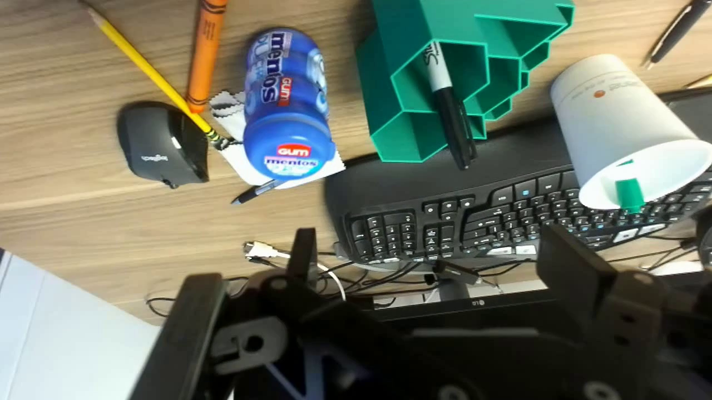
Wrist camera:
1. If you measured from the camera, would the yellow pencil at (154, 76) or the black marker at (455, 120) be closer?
the black marker
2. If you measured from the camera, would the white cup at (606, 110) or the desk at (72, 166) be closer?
the white cup
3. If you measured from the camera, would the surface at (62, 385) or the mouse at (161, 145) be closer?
the mouse at (161, 145)
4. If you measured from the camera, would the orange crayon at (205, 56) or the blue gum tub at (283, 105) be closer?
the blue gum tub
